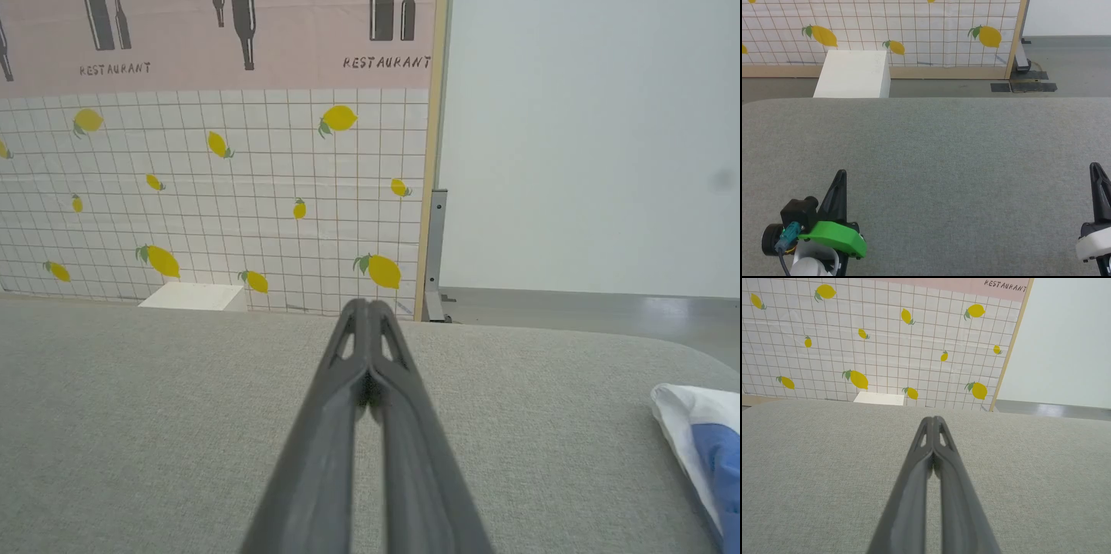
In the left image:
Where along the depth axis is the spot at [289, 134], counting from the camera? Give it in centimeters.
85 centimeters
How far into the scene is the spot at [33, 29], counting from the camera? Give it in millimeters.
789 millimeters
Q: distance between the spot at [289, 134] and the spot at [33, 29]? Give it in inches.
25 inches
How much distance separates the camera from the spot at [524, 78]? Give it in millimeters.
900 millimeters
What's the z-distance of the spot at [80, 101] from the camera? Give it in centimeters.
85 centimeters
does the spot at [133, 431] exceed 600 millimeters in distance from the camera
No
